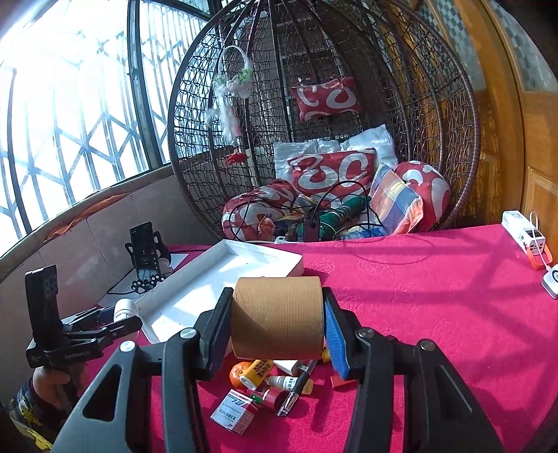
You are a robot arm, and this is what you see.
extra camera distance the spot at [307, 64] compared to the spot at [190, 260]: 17.6 cm
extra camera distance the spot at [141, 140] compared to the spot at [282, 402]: 59.2 cm
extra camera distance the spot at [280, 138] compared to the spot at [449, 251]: 67.4 cm
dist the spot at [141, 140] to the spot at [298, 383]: 106.6 cm
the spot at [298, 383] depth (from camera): 19.9 cm
